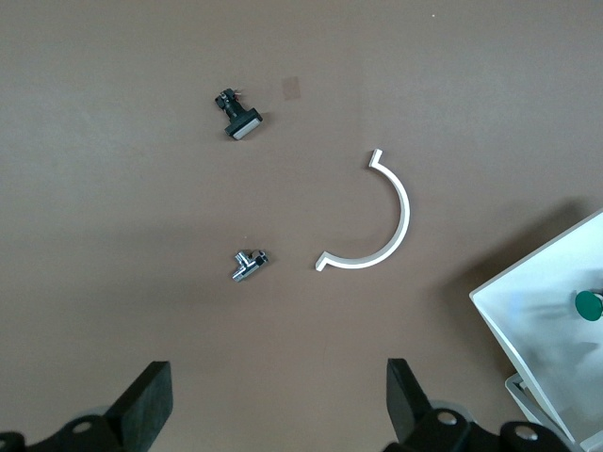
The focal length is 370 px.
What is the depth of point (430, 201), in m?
0.534
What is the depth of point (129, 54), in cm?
49.7
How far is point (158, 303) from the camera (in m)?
0.564
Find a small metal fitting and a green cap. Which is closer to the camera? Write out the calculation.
Small metal fitting: pixel (250, 263), depth ≈ 53.4 cm
Green cap: pixel (589, 305), depth ≈ 47.7 cm
Depths: 47.7 < 53.4
Closer to the camera: green cap
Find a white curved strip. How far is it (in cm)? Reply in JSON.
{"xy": [327, 259], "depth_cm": 53.5}
